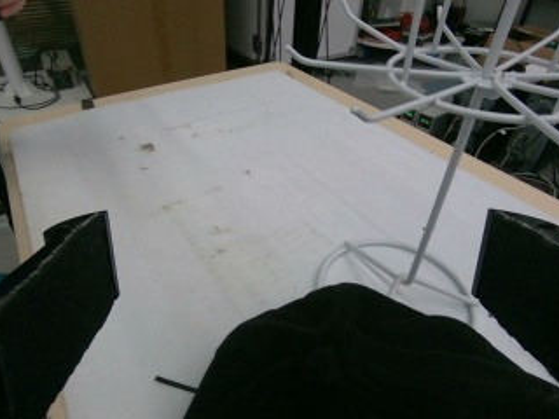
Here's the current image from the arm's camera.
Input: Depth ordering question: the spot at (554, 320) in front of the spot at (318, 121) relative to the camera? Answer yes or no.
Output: yes
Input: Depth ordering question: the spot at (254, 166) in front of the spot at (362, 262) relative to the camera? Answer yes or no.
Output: no
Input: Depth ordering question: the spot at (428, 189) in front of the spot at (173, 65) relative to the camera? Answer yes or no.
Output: yes
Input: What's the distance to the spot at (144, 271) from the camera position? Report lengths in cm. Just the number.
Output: 34.7
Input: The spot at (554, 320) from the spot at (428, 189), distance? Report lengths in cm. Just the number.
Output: 42.0
